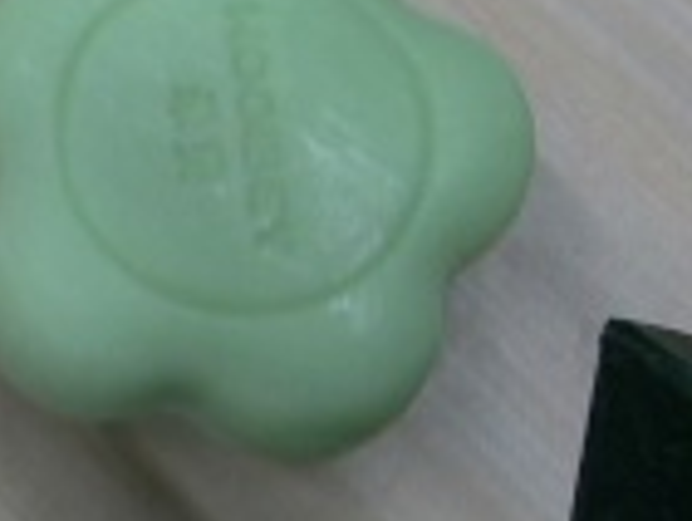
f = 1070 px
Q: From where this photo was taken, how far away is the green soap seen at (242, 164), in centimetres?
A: The camera is 10.9 centimetres from the green soap seen at (242, 164).
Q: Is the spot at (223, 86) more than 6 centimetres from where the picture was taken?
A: Yes
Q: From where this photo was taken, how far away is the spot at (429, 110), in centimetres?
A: Approximately 11.6 centimetres.
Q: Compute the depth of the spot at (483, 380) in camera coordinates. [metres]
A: It's about 0.151 metres away.
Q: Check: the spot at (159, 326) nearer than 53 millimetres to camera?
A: No
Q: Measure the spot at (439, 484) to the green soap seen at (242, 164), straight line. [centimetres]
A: About 5.9 centimetres apart.
